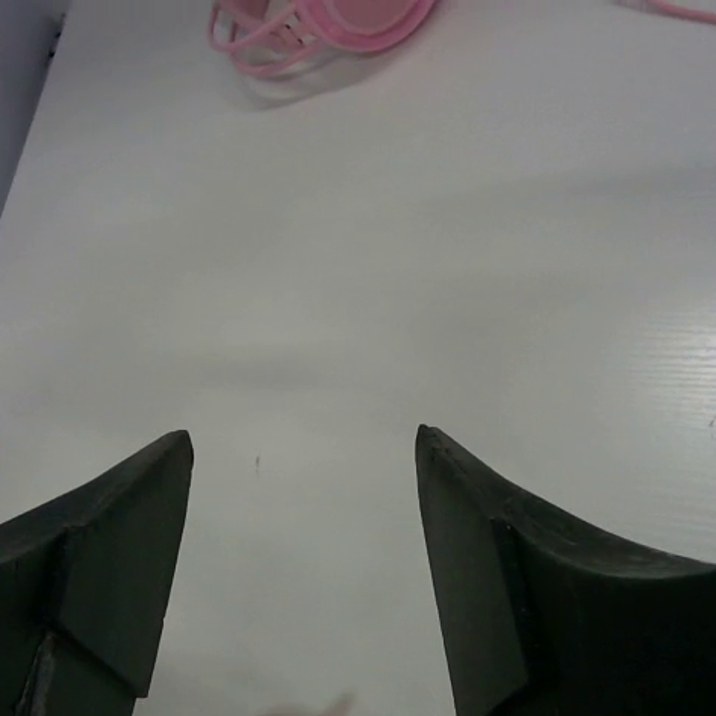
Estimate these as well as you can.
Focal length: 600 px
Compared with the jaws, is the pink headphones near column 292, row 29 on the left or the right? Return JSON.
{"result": "left"}
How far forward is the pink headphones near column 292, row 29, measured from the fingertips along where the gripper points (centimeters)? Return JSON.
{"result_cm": 35.6}
